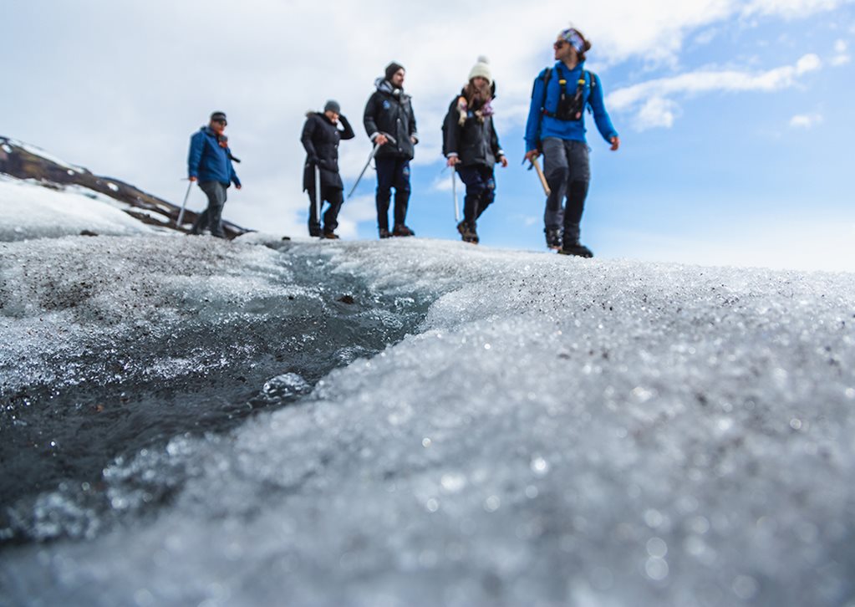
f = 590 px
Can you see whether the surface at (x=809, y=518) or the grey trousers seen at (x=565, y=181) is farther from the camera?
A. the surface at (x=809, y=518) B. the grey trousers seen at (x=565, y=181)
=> B.
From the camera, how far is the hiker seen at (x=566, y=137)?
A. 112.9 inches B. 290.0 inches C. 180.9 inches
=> C.
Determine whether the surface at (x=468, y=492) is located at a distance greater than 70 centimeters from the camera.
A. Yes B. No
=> A.
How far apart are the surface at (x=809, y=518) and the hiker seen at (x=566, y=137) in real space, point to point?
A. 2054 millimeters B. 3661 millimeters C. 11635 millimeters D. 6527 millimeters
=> B.
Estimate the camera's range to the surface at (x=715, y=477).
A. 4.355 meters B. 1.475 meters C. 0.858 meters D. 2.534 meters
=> B.
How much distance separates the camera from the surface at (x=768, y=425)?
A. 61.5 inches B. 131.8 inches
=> A.
